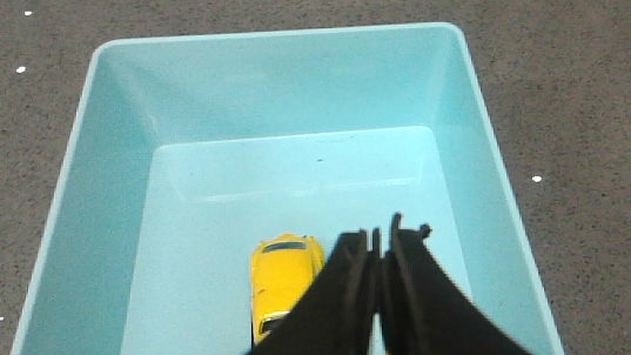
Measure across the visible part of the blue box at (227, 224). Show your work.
True size ≈ 23.6 cm
Opposite edges: (41, 252), (509, 183)
Size in the image = √((509 − 41)² + (252 − 183)²) = 473 px
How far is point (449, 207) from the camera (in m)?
0.421
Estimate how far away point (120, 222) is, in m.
0.361
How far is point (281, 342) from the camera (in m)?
0.074
